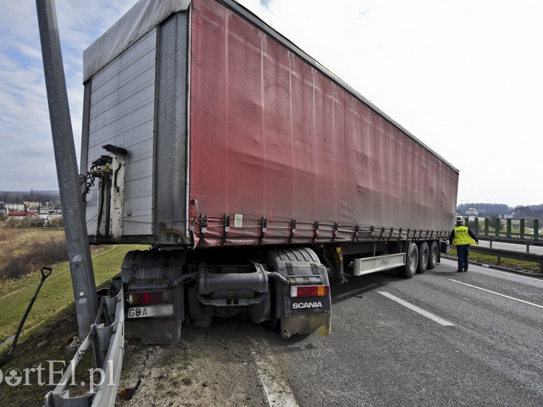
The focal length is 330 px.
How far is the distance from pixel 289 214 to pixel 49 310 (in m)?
11.1

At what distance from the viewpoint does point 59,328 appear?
18.8 feet

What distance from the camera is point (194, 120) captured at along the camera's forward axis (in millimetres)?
3633

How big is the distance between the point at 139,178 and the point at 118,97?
1472 mm

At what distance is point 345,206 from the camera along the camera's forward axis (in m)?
6.28

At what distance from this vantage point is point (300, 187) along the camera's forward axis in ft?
16.8

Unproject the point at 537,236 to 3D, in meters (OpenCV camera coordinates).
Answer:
(20.02, 2.50, 24.89)

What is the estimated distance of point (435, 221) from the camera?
1182 centimetres

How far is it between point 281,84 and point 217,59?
1229 mm

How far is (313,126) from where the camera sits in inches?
216

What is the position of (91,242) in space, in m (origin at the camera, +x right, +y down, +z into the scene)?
(-2.72, 0.59, 4.97)

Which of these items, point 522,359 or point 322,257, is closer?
point 522,359

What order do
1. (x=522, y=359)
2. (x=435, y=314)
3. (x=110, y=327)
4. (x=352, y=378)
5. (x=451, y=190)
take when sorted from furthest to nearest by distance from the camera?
(x=451, y=190) → (x=435, y=314) → (x=522, y=359) → (x=352, y=378) → (x=110, y=327)

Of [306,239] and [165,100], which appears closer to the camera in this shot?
[165,100]

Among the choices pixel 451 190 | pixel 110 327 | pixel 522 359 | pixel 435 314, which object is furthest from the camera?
pixel 451 190

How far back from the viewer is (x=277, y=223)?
15.3 ft

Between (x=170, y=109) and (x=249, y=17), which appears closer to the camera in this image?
(x=170, y=109)

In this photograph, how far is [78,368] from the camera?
3.52m

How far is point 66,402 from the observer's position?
1615 mm

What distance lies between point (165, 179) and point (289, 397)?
2.48 metres

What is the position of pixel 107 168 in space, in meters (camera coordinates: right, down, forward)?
(-2.14, -0.46, 4.30)

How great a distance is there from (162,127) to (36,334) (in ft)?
17.6

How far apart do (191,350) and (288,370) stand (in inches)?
46.2
